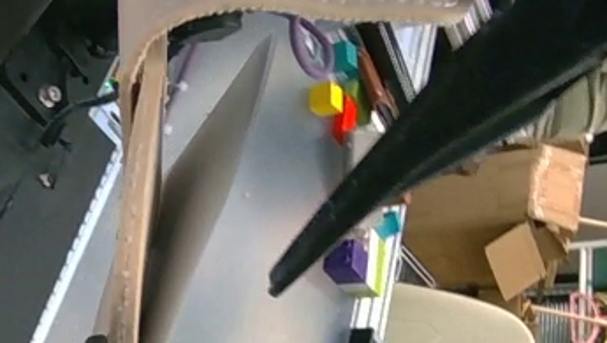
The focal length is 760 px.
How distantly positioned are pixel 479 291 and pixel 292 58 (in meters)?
2.97

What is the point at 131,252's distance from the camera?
0.285 ft

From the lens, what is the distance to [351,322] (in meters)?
0.83

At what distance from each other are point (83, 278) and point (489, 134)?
1.219 feet

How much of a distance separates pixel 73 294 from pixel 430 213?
3.07m

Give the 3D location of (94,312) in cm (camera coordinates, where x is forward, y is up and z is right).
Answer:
(47.8, -9.2, -13.7)

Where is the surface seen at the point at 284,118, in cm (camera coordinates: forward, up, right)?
(76.3, 5.0, -2.3)

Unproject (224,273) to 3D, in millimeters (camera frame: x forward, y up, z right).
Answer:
(625, -85, -66)

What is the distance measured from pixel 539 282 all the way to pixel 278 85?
9.857 ft

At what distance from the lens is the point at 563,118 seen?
5.277ft

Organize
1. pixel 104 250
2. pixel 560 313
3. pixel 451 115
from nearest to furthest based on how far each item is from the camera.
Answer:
pixel 451 115
pixel 104 250
pixel 560 313

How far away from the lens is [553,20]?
4.99 inches

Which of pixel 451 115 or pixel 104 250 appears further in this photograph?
pixel 104 250

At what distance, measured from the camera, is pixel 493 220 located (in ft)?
10.80

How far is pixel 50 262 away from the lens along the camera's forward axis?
448 millimetres

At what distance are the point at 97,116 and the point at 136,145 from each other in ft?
1.41

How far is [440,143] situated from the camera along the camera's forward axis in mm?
138

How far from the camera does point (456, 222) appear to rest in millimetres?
3355

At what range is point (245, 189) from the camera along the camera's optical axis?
678 mm

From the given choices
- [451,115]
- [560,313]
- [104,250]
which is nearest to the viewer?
[451,115]

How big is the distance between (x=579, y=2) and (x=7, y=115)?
38.3cm

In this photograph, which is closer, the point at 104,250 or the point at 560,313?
the point at 104,250
